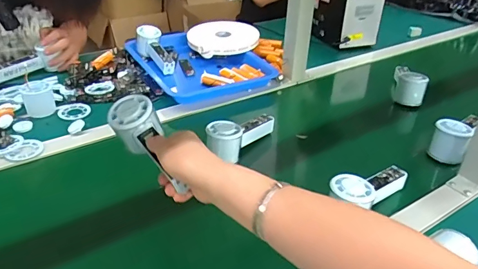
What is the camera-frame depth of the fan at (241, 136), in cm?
68.4
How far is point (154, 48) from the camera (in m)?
0.94
